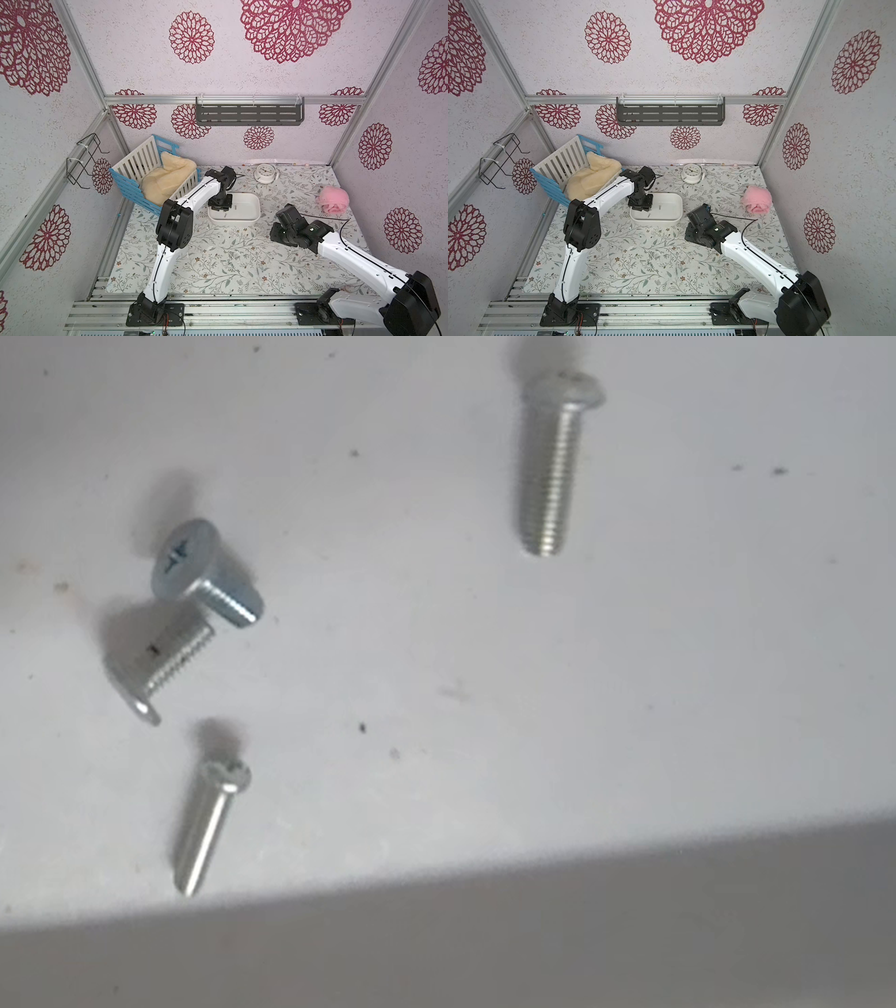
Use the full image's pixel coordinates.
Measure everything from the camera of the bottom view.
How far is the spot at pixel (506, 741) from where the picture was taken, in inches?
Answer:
Around 5.6 inches
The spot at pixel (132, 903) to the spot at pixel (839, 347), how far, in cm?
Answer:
Around 11.8 centimetres
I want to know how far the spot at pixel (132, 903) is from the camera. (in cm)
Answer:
Around 13.3 centimetres
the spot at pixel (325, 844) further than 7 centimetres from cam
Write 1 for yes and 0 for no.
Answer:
1
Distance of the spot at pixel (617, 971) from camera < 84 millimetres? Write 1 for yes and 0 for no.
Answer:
0
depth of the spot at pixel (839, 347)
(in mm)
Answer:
Around 135 millimetres
